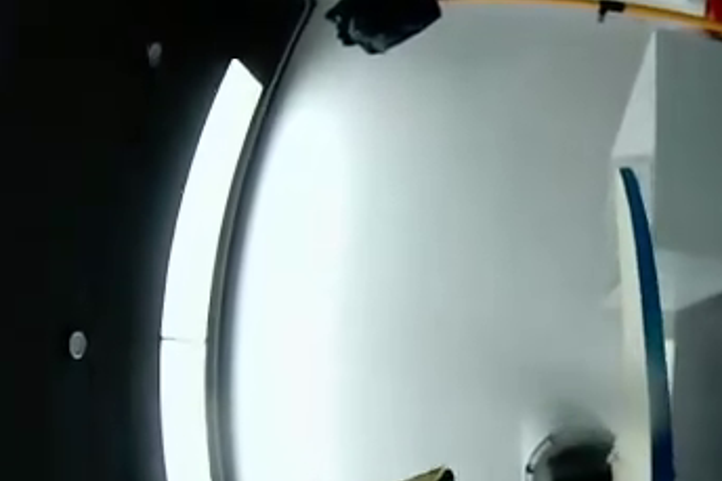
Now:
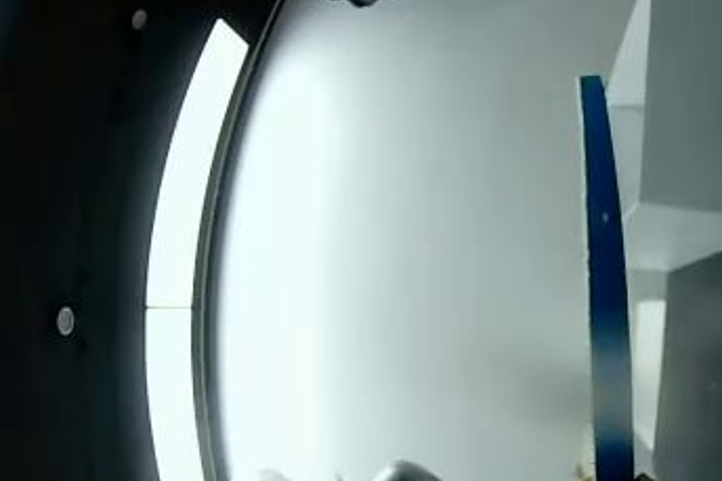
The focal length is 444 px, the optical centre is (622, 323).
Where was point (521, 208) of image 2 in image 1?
[533, 252]
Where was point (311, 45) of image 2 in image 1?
[325, 87]
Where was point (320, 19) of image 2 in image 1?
[333, 63]
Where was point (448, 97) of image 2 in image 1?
[459, 143]
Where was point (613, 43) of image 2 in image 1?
[621, 97]
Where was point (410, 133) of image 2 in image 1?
[423, 177]
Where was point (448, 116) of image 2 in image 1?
[460, 161]
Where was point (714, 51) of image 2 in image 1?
[714, 108]
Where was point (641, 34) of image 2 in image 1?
[648, 93]
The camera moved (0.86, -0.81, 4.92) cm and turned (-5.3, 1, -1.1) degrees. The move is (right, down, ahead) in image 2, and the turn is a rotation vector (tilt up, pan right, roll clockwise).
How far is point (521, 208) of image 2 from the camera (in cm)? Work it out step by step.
In image 1: (533, 252)
Lens distortion: small
Without the rotation = (533, 252) rotated by (5.3, -1, 1.1) degrees = (525, 207)
Shift in x = 525 - 521 = 4 px, too small to triangulate
Depth by eye ≈ 156.4 cm
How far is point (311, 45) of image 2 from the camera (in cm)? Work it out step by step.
In image 1: (325, 87)
Lens distortion: too large to triangulate
Depth by eye ≈ 142.7 cm
